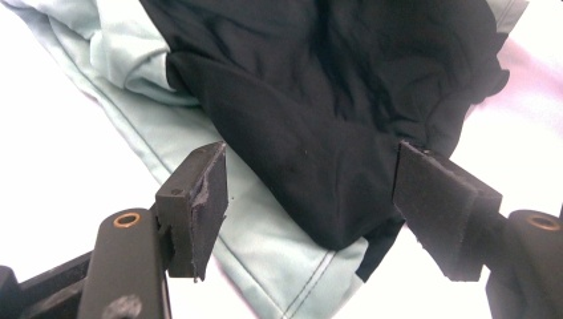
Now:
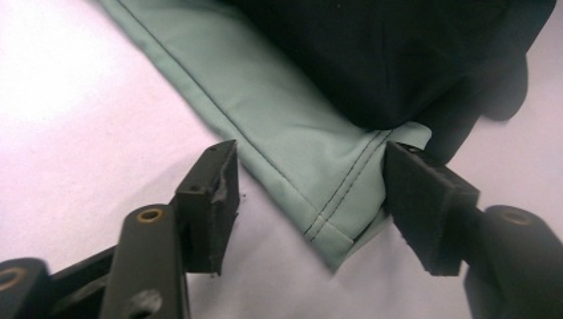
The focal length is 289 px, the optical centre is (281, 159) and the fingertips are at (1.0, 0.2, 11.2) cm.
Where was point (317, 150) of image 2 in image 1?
[285, 259]
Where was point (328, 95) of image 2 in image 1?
[294, 218]
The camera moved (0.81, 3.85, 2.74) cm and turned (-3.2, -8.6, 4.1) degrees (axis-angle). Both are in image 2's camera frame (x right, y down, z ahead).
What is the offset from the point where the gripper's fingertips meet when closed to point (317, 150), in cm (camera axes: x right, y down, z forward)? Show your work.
Match in image 1: (285, 259)
Lens distortion: small
Corrected for the turn = (285, 259) rotated by (3.2, 8.6, -4.1) degrees = (335, 241)
Shift in y = 241 - 150 = 91 px
Pixels from centre = 241 - 159 = 82 px
Depth = (focal length · move down - pixels from centre · move ahead) / shift = (289 · 3.85 - 82 · 2.74) / 91 = (1112.65 - 224.68) / 91 = 887.97 / 91 = 9.8 cm
Right of the camera = (x - centre x) · depth / focal length = (317 - 281) · 9.8 / 289 = 1.2 cm
Down from the camera = (y - centre y) · depth / focal length = (150 - 159) · 9.8 / 289 = -0.3 cm
Offset = (right, down, depth) - fingertips = (1.2, -0.3, 9.8) - (1.0, 0.2, 11.2) = (0.2, -0.5, -1.4) cm
Would the fingertips close on that exact spot? yes
